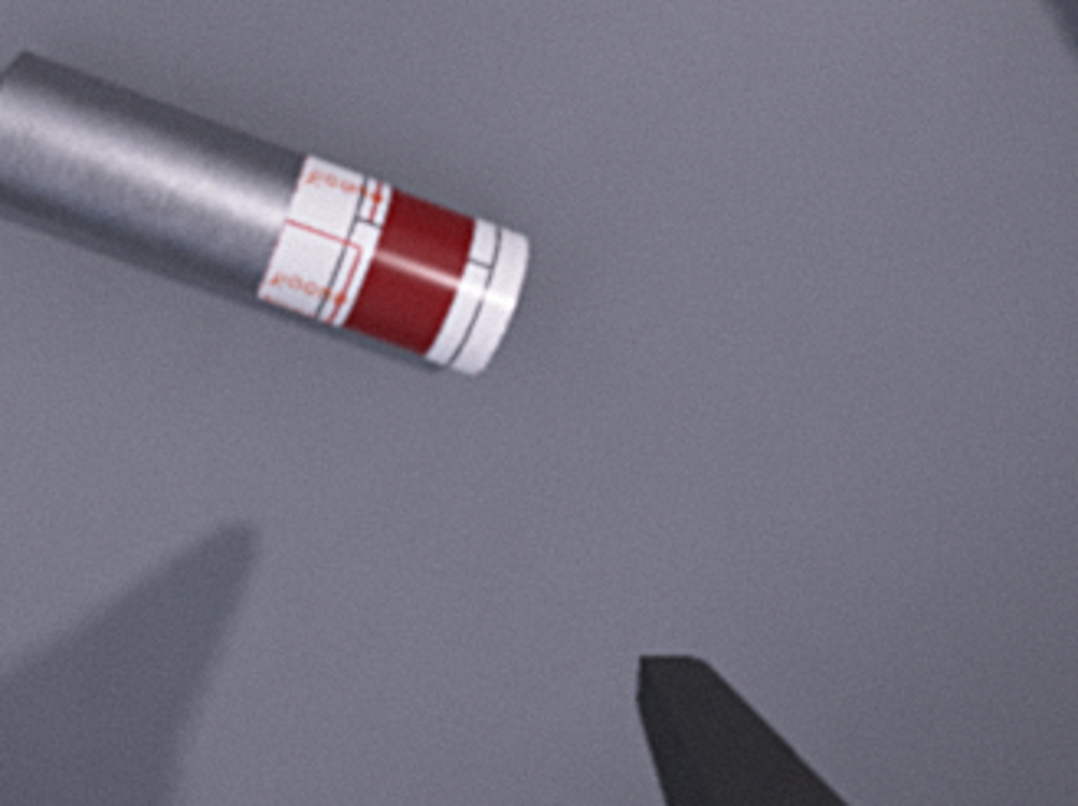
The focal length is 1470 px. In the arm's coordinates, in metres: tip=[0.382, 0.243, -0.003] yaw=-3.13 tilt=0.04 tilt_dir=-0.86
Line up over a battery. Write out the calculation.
Battery: pixel (247, 214)
Where the gripper would land: (268, 303)
Gap right in the picture ≈ -0.002 m
Gap up in the picture ≈ 0.016 m
Picture right, in the arm's axes = (cos(yaw), sin(yaw)) = (cos(-3.13), sin(-3.13)) = (-1.000, -0.012)
Picture up, in the arm's axes = (-sin(yaw), cos(yaw)) = (0.012, -1.000)
Move = gap right × picture right + gap up × picture up = -0.002 × (-1.000, -0.012) + 0.016 × (0.012, -1.000) = (0.002, -0.016) m
Target = tip + move = (0.382, 0.243) + (0.002, -0.016) = (0.384, 0.227) m
Distance to move = √(0.002² + (-0.016)²) = 0.016 m
Already lined up (within 0.02 m)? 0.016 < 0.02, so yes
